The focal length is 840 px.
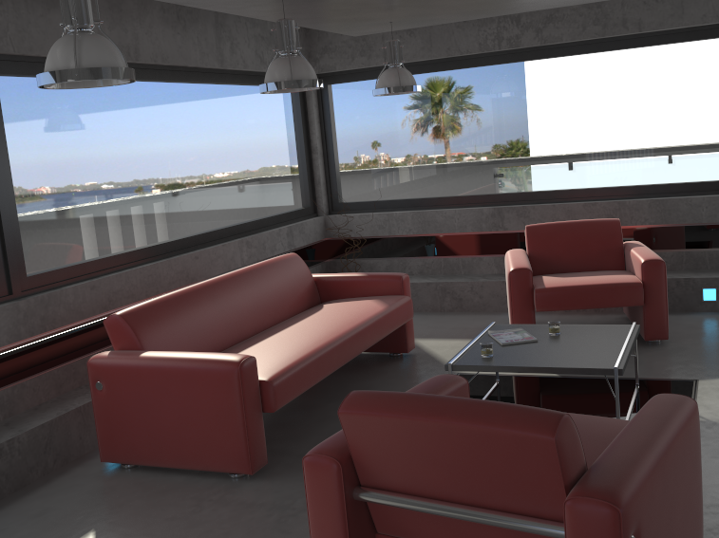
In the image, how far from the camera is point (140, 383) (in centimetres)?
467

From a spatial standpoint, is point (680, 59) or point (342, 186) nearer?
point (680, 59)

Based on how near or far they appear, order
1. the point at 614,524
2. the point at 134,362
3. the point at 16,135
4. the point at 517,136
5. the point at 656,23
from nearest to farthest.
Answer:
1. the point at 614,524
2. the point at 134,362
3. the point at 16,135
4. the point at 656,23
5. the point at 517,136

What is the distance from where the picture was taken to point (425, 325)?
7.73 metres

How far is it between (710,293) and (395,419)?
17.4 ft

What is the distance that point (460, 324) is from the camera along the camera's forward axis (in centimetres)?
768

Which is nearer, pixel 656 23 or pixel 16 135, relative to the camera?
pixel 16 135

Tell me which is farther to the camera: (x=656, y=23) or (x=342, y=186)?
(x=342, y=186)

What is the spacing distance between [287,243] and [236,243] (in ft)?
3.00

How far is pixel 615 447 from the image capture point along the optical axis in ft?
9.12

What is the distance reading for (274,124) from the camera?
8.38m

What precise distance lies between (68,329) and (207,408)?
153 centimetres

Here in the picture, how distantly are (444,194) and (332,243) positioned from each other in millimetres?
1316

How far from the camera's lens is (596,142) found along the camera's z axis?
26.0ft

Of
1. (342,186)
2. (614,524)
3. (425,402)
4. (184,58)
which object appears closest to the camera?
(614,524)

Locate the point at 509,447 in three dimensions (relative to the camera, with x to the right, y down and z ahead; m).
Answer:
(0.46, 0.55, 2.59)

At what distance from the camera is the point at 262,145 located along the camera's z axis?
8.15 metres

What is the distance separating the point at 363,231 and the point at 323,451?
5929mm

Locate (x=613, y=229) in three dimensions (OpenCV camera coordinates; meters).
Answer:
(2.14, -0.34, 7.09)

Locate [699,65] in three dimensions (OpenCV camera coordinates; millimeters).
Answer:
(3041, -1818, 7468)

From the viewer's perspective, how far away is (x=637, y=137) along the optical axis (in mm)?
7786

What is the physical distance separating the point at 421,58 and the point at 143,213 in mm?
3328

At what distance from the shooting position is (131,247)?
6346 millimetres
